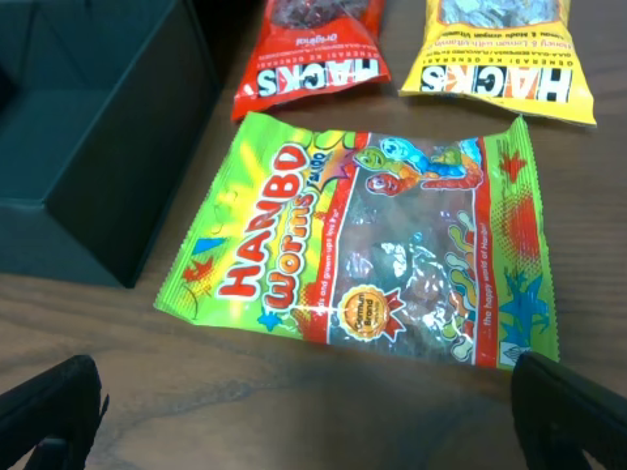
depth of point (477, 387): 190 mm.
3D dist point (477, 387) to point (340, 265): 81 mm.
farthest of point (237, 256) and point (62, 230): Point (237, 256).
distance from camera to point (282, 216): 231 mm.
camera depth of point (592, 124): 268 mm.
